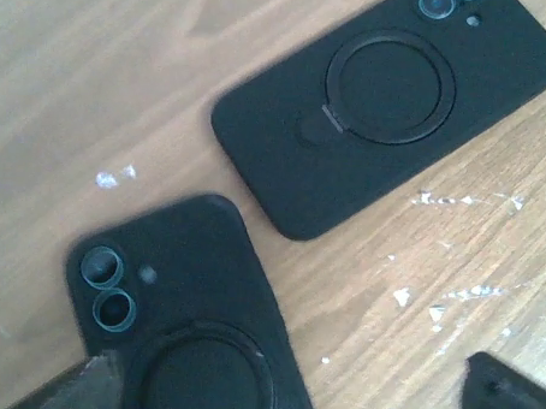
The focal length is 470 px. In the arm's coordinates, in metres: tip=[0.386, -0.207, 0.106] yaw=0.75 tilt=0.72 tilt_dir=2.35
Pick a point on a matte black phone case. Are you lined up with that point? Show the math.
Matte black phone case: pixel (385, 95)
Where the gripper would land if lowered vertically: (293, 367)
Offset right in the picture ≈ 0.042 m
Offset up in the picture ≈ 0.113 m
Picture right, in the arm's axes = (cos(yaw), sin(yaw)) = (cos(0.75), sin(0.75)) = (0.732, 0.682)
Picture up, in the arm's axes = (-sin(yaw), cos(yaw)) = (-0.682, 0.732)
Move = offset right · picture right + offset up · picture up = 0.042 · (0.732, 0.682) + 0.113 · (-0.682, 0.732) = (-0.046, 0.111) m
New position = tip + move = (0.386, -0.207) + (-0.046, 0.111) = (0.340, -0.096) m
Length of the move = √((-0.046)² + 0.111²) = 0.120 m
Lined up (within 0.02 m)? 0.120 ≥ 0.02, so no
